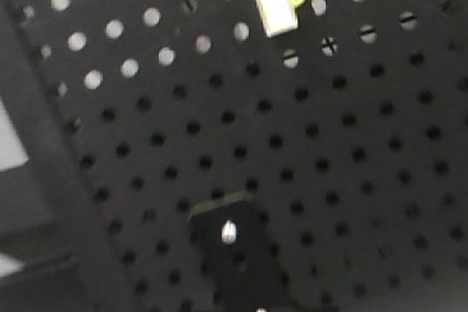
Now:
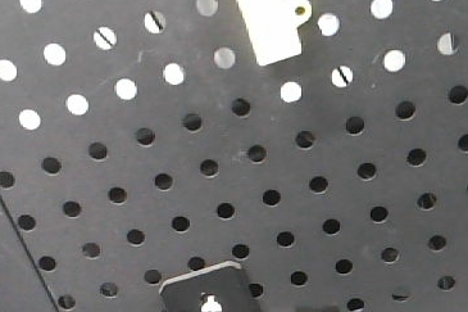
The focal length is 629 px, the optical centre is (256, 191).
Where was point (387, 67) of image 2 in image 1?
[363, 39]
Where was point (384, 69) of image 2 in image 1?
[360, 41]
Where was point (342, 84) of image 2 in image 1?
[330, 52]
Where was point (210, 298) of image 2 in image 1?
[228, 223]
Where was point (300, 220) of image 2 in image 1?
[298, 160]
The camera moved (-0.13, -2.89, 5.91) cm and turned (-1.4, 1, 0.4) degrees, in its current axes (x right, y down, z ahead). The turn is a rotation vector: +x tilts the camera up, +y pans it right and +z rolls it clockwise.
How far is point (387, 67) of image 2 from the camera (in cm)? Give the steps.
In image 1: (363, 39)
Lens distortion: small
Without the rotation = (363, 39) rotated by (1.4, -1, -0.4) degrees = (351, 22)
Disparity in y = 22 - 67 = -45 px
Pixels from centre = 22 - 191 = -169 px
Depth = (focal length * move down - pixels from centre * move ahead) / disparity = (629 * (-2.89) - (-169) * 5.91) / (-45) = (-1817.81 - (-998.79)) / (-45) = -819.02 / (-45) = 18.2 cm
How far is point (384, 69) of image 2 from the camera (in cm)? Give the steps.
In image 1: (360, 41)
Lens distortion: small
Without the rotation = (360, 41) rotated by (1.4, -1, -0.4) degrees = (348, 24)
Disparity in y = 24 - 69 = -45 px
Pixels from centre = 24 - 191 = -167 px
Depth = (focal length * move down - pixels from centre * move ahead) / disparity = (629 * (-2.89) - (-167) * 5.91) / (-45) = (-1817.81 - (-986.97)) / (-45) = -830.84 / (-45) = 18.5 cm
